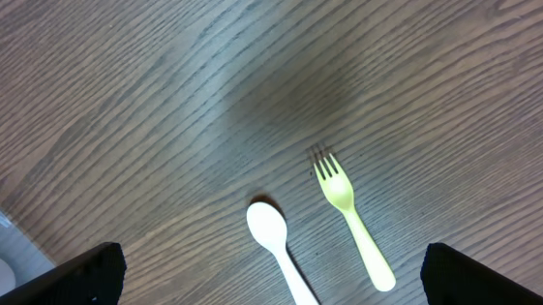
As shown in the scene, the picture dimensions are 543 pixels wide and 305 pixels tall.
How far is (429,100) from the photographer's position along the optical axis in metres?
0.265

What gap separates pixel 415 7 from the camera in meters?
0.243

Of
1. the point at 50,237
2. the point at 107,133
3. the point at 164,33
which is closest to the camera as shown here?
the point at 164,33

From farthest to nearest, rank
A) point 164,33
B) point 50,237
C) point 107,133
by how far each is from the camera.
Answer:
point 50,237 > point 107,133 > point 164,33

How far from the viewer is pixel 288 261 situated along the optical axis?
1.003 feet

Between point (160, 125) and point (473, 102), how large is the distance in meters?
0.269

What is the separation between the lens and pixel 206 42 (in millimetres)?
250

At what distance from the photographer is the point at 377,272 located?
0.309 meters

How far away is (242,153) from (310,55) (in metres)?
0.101

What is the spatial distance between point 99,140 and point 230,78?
0.129 meters

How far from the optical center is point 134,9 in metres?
0.242

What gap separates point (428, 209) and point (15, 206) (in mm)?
388

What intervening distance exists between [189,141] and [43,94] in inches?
5.07

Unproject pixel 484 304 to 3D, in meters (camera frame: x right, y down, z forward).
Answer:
(0.046, 0.033, 0.068)

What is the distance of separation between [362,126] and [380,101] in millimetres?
26

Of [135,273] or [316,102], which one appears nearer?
[316,102]

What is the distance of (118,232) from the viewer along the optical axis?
0.300m

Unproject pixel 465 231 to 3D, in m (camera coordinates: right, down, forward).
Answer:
(0.186, 0.076, 0.303)

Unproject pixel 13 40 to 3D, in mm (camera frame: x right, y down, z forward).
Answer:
(-209, -91, 248)

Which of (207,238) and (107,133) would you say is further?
(207,238)

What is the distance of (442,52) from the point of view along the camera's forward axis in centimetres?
25.4

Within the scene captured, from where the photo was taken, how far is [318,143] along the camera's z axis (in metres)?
0.276

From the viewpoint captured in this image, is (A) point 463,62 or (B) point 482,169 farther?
(B) point 482,169
